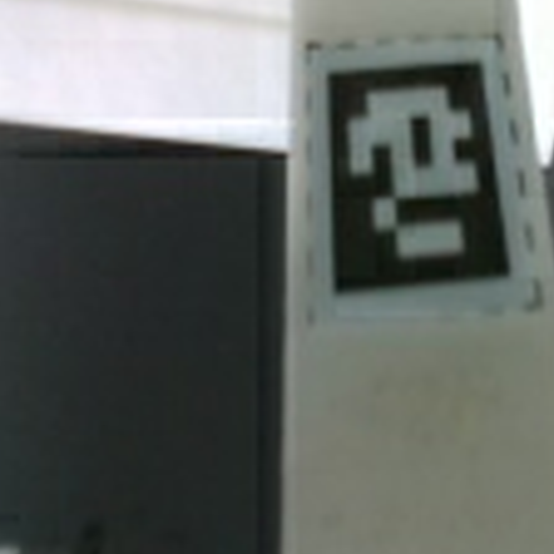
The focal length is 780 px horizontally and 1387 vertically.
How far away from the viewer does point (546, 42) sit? Approx. 6.3 inches.
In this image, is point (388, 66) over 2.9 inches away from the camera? Yes.
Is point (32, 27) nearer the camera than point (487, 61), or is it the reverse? Point (487, 61).
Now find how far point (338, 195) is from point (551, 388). Approx. 1.1 inches.
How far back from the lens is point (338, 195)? Approx. 3.8 inches.
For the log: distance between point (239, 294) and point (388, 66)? Approx. 5.9 inches.
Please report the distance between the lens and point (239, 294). Approx. 9.8 inches.
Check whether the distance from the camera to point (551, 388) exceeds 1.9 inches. Yes.
